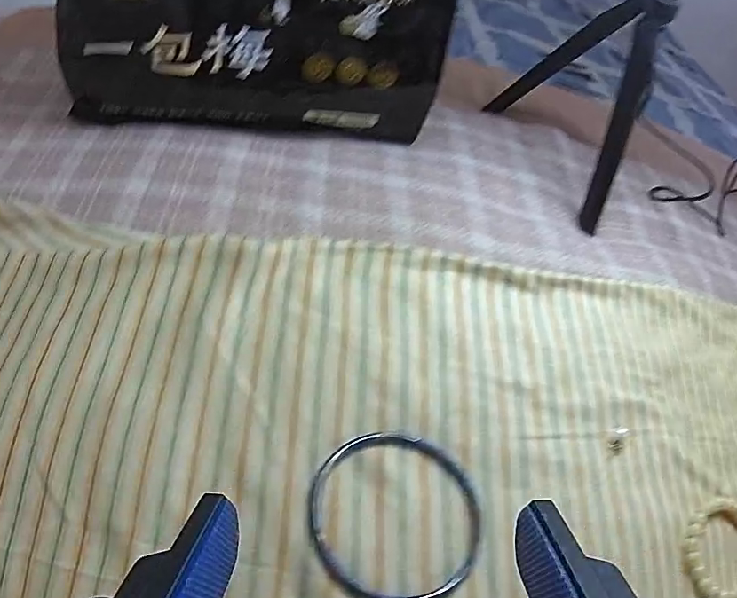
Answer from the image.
The depth of the black snack bag at (264, 19) is 287 millimetres.
A straight line from the spot at pixel (561, 494) to the striped yellow cloth at (14, 385) would be 238 millimetres long.
From the black tripod at (630, 93) to the black snack bag at (264, 19) it is 236 millimetres.
The distance of the spot at pixel (556, 343) from the spot at pixel (699, 35) is about 1726 millimetres.
The spot at pixel (699, 35) lies at roughly 1385 millimetres from the camera.
The picture puts the spot at pixel (558, 267) at a depth of 313 millimetres.
